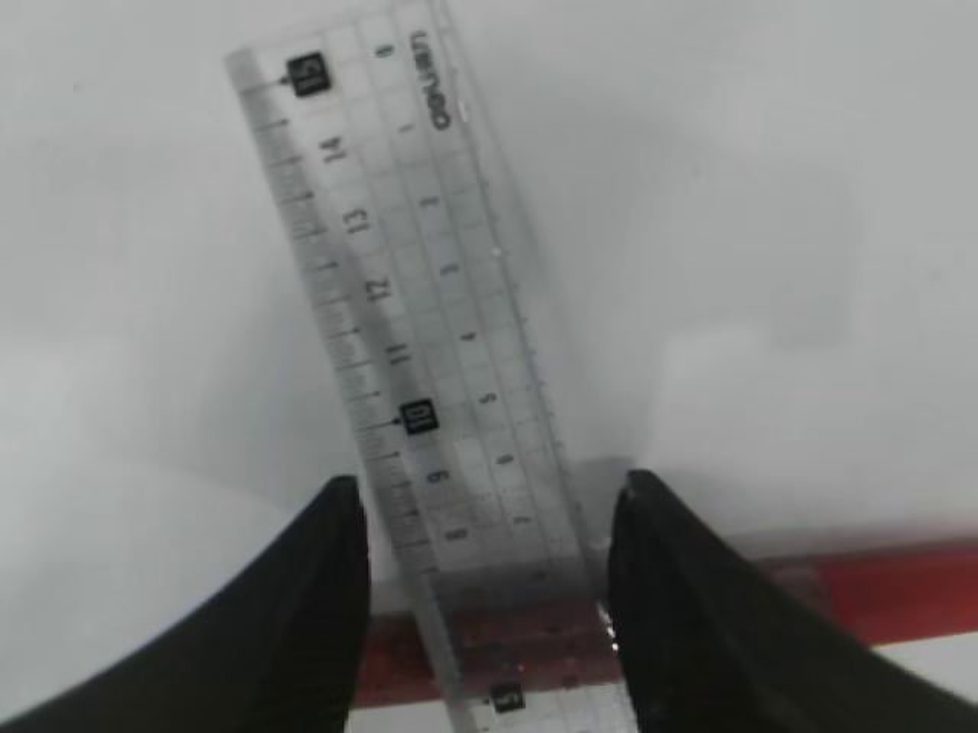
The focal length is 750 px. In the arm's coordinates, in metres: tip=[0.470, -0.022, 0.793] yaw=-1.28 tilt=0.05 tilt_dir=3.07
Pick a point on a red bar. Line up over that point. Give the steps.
Red bar: at (856, 587)
Where the gripper would land: (485, 495)
Offset right in the image ≈ 0.059 m
Offset up in the image ≈ -0.011 m
Image right, in the arm's axes = (cos(yaw), sin(yaw)) = (cos(-1.28), sin(-1.28)) = (0.287, -0.958)
Image up, in the arm's axes = (-sin(yaw), cos(yaw)) = (0.958, 0.287)
Move = offset right × image right + offset up × image up = 0.059 × (0.287, -0.958) + (-0.011) × (0.958, 0.287) = (0.006, -0.060) m
Target = tip + move = (0.470, -0.022) + (0.006, -0.060) = (0.476, -0.082) m
Distance to move = √(0.006² + (-0.060)²) = 0.060 m
Lined up before moving (within 0.02 m)? 0.060 ≥ 0.02, so no
